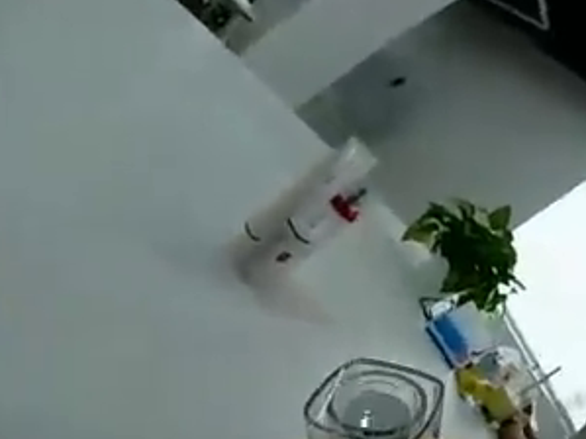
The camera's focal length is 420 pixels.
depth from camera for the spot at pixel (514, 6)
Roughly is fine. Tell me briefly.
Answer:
3.00 metres, roughly.
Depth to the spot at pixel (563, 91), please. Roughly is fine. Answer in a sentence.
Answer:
The spot at pixel (563, 91) sits about 2.63 metres away.
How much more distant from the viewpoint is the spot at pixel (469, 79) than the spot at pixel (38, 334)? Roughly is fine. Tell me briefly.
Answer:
Roughly 2.91 metres.
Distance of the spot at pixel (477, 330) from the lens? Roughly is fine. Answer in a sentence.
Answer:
That's 0.98 metres.
